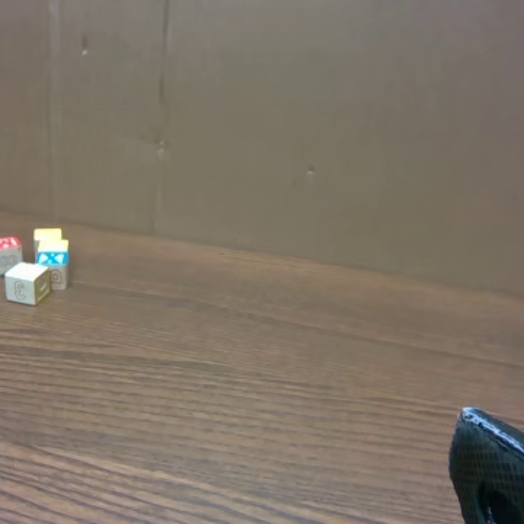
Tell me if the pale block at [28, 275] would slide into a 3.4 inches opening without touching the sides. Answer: yes
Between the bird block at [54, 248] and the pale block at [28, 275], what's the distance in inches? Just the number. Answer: 2.5
